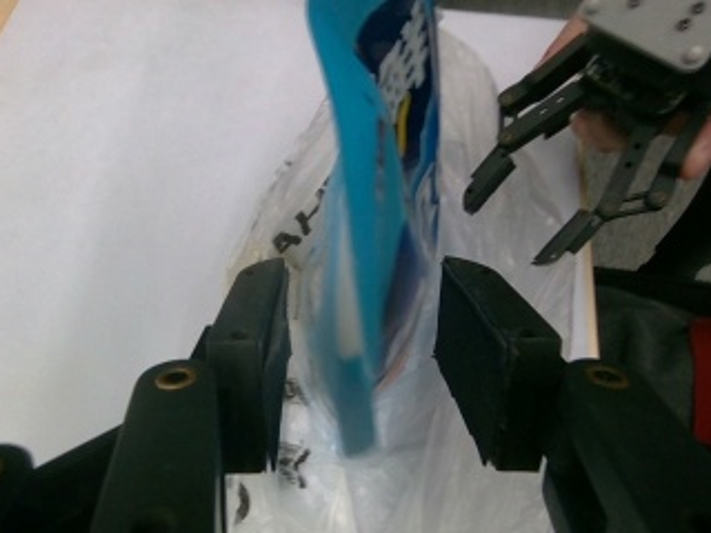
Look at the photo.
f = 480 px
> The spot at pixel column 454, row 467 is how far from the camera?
Approx. 29.2cm
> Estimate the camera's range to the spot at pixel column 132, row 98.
Approx. 38.5cm
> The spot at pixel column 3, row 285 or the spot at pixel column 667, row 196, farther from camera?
The spot at pixel column 3, row 285
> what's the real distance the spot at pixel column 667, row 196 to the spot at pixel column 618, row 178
Approx. 2.4cm
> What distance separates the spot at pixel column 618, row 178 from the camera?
Approx. 25.9cm
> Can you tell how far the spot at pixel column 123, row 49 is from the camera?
Approx. 40.5cm
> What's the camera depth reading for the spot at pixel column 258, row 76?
Approx. 40.2cm
